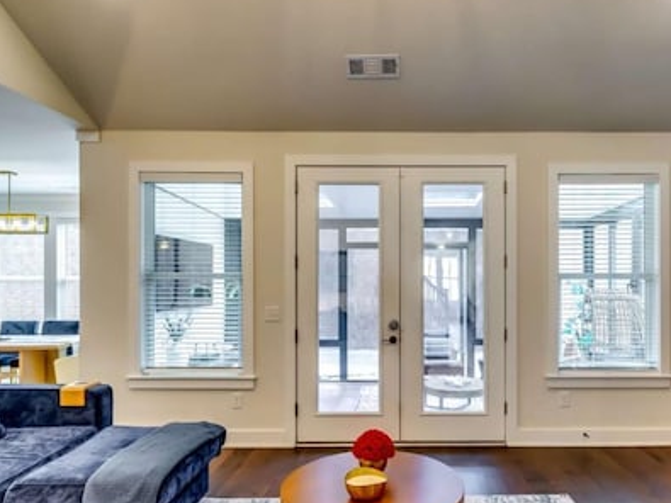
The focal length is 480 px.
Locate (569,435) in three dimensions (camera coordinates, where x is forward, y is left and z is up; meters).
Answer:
(3.75, -1.98, -1.55)

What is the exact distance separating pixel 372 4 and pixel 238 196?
74.2 inches

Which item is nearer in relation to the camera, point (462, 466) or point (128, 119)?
point (462, 466)

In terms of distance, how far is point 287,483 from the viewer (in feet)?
7.48

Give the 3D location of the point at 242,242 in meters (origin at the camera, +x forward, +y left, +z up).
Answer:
(4.23, 0.75, 0.06)

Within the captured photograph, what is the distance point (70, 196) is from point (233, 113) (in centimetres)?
461

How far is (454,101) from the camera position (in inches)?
149

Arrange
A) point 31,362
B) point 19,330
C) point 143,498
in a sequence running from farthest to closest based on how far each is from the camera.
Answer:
1. point 19,330
2. point 31,362
3. point 143,498

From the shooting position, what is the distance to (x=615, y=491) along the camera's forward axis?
9.39 ft

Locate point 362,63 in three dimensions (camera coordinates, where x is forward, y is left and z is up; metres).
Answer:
(3.57, -0.22, 1.33)

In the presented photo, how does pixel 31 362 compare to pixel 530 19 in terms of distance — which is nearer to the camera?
pixel 530 19

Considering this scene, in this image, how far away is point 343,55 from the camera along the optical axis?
3549 mm

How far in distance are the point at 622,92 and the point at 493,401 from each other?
266 centimetres

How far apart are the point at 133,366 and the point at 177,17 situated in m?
2.71

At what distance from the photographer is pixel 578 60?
3.37m

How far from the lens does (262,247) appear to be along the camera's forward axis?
4204 mm

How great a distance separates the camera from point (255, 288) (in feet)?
13.7

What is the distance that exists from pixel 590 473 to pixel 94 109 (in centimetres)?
470

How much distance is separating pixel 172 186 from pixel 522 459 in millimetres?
3661

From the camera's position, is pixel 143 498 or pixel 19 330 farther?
pixel 19 330

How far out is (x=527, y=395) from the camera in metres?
3.84

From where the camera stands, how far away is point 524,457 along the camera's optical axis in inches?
140

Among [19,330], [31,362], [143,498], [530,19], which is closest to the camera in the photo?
[143,498]
